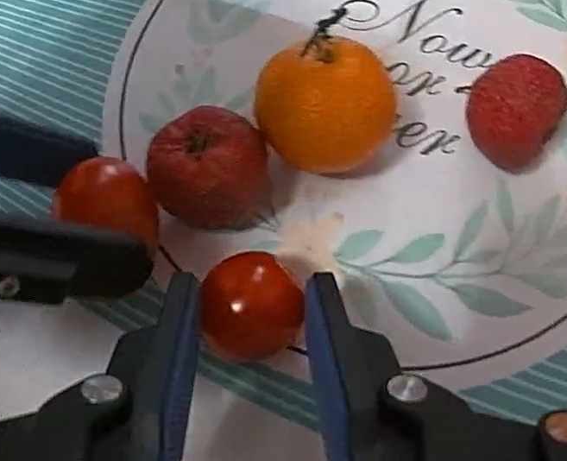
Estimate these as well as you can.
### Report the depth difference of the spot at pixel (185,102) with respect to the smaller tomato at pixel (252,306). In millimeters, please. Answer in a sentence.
Subtracting the depth of the smaller tomato at pixel (252,306) from that of the spot at pixel (185,102) gives 52 mm.

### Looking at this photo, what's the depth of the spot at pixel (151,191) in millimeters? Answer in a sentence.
The spot at pixel (151,191) sits 142 mm from the camera.

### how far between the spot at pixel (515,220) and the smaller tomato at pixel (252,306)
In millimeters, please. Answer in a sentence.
The estimated distance from the smaller tomato at pixel (252,306) to the spot at pixel (515,220) is 83 mm.

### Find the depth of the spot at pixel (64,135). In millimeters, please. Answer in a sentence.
The distance from the camera to the spot at pixel (64,135) is 143 mm.

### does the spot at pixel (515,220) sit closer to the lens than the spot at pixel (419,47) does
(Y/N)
Y

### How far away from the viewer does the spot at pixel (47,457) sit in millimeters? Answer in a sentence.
The camera sees the spot at pixel (47,457) at a depth of 66 mm.

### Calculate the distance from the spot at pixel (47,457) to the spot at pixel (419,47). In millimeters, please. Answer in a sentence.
The spot at pixel (47,457) and the spot at pixel (419,47) sit about 164 mm from each other.

